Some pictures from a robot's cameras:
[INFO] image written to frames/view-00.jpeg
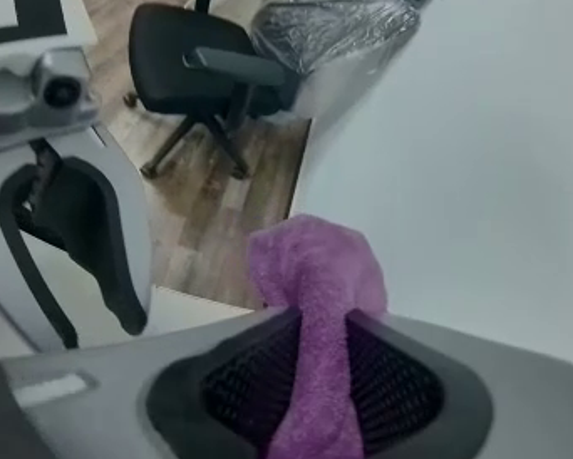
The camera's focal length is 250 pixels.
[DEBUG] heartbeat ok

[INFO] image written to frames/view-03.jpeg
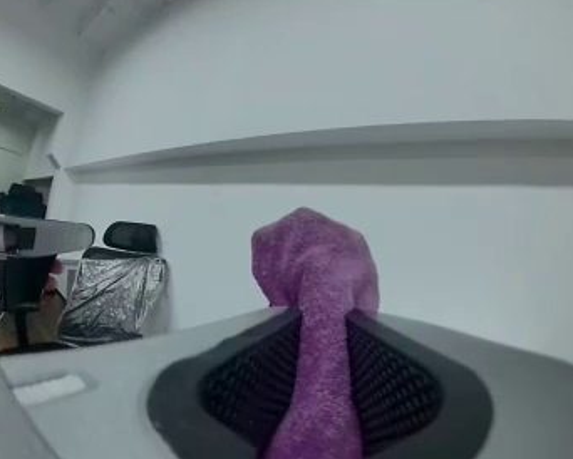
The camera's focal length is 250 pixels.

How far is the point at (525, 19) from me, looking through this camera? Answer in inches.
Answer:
about 13.5 inches
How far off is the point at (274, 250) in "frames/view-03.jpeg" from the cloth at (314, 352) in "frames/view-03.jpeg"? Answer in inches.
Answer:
about 2.1 inches
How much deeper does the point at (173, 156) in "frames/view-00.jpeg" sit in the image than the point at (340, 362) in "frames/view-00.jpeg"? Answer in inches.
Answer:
about 32.4 inches
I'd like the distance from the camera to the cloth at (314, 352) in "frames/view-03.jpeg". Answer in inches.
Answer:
about 4.2 inches
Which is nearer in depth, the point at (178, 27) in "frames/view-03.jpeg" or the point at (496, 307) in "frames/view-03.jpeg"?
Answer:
the point at (496, 307) in "frames/view-03.jpeg"
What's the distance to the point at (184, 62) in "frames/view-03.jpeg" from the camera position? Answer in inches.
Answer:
about 43.1 inches
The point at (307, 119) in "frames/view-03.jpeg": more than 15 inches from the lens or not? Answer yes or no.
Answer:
yes
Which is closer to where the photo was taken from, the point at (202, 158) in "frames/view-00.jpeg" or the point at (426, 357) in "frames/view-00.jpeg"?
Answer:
the point at (426, 357) in "frames/view-00.jpeg"
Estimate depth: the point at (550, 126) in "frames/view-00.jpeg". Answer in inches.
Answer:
about 7.3 inches
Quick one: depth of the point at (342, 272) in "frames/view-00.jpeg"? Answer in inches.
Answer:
about 4.7 inches
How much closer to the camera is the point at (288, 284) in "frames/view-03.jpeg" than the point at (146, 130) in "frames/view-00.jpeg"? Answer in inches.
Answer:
31.9 inches
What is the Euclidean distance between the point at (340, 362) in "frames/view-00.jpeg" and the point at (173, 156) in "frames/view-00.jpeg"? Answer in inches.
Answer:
about 39.5 inches
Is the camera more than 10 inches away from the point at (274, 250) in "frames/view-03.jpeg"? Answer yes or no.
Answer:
no
